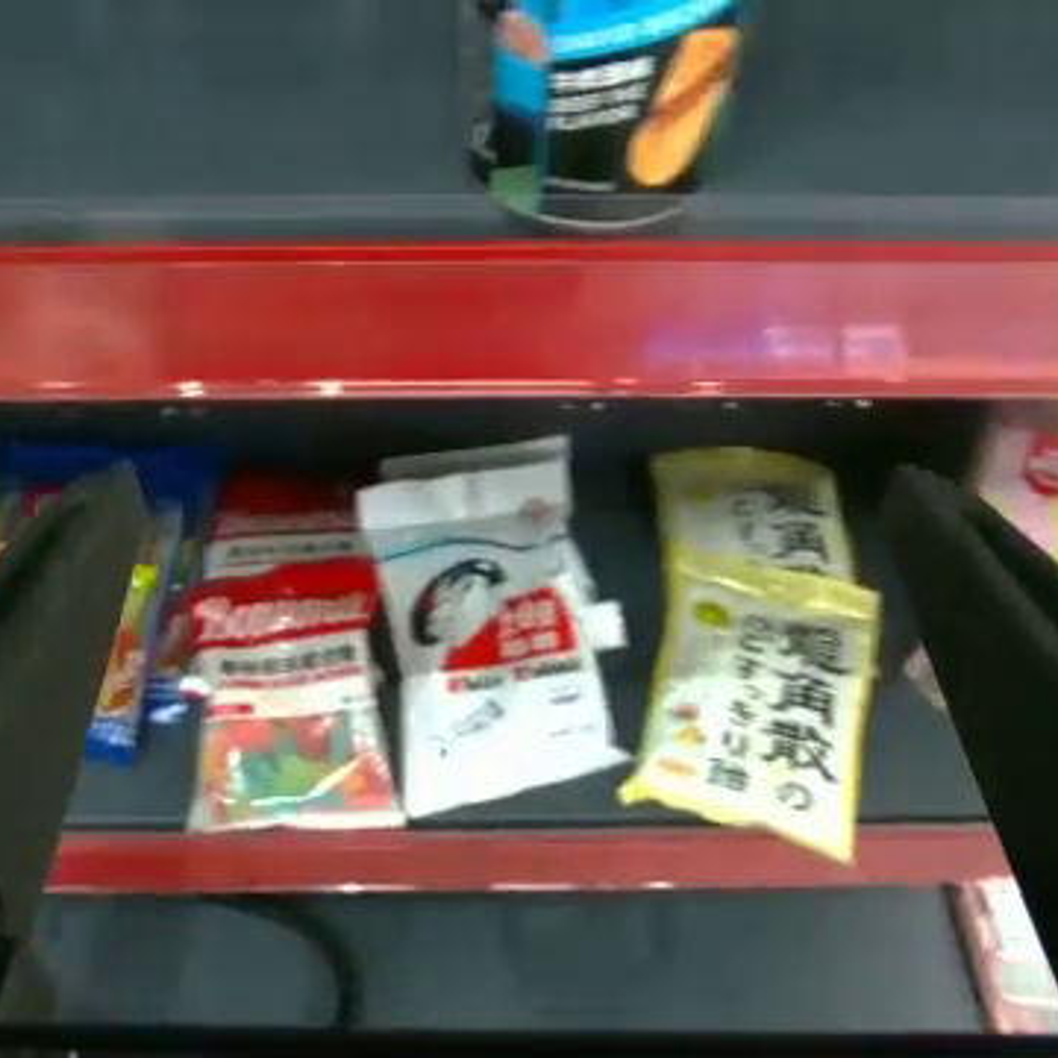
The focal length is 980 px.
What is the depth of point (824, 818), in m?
0.556
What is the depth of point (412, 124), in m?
0.274
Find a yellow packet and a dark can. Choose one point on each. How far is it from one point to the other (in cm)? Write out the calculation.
Yellow packet: at (762, 636), depth ≈ 62.9 cm
Dark can: at (609, 107), depth ≈ 22.1 cm
Gap across the image ≈ 23.6 cm
Depth gap = 62.9 − 22.1 = 40.8 cm
Total distance = √(gap across the image² + depth gap²) = √(23.6² + 40.8²) = 47.1 cm
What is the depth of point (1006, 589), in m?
0.101
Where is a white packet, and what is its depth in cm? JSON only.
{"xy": [483, 615], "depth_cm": 61.3}
